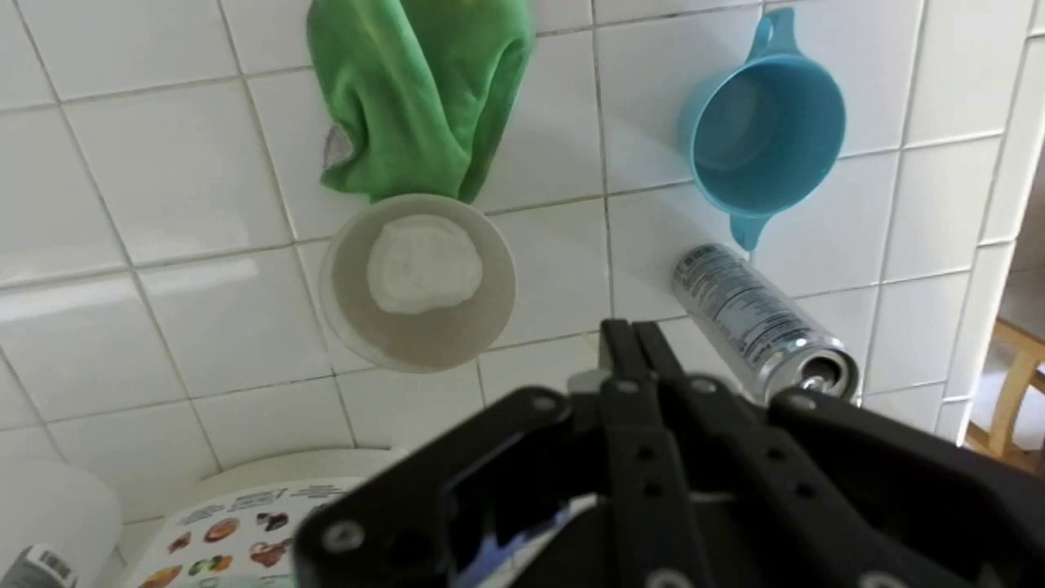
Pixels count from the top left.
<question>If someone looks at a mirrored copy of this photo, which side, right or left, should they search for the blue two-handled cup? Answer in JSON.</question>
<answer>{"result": "left"}</answer>
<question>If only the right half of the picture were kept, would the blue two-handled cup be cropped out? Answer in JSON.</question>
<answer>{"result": "no"}</answer>
